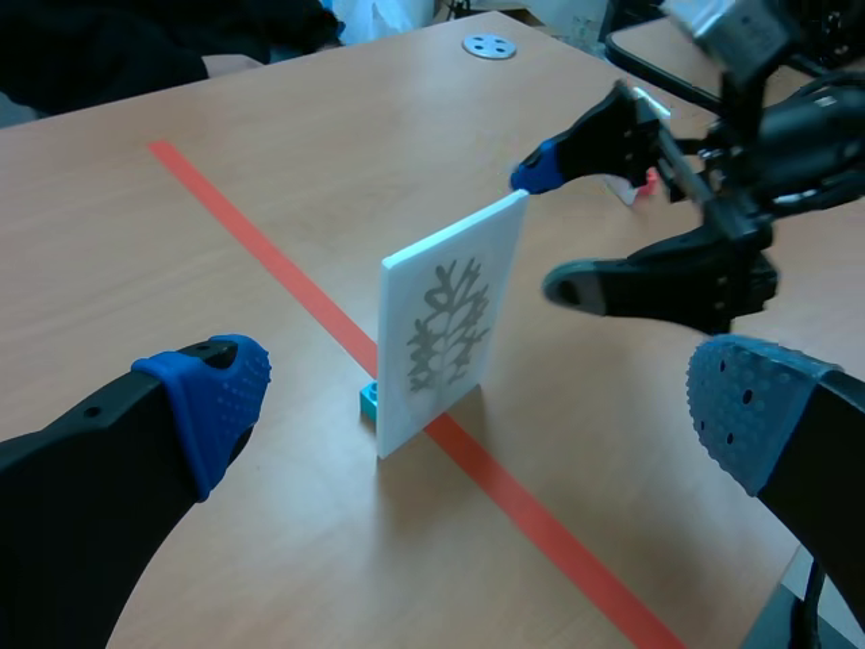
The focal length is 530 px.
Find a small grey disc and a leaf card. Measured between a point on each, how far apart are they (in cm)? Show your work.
Small grey disc: at (488, 46), depth ≈ 67.0 cm
Leaf card: at (442, 283), depth ≈ 23.9 cm
Difference across the image ≈ 34.8 cm
Depth difference = 67.0 − 23.9 = 43.1 cm
Total distance = √(difference across the image² + depth difference²) = √(34.8² + 43.1²) = 55.4 cm
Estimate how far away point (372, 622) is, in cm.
25.7
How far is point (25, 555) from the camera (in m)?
0.061
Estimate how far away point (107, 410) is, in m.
0.076
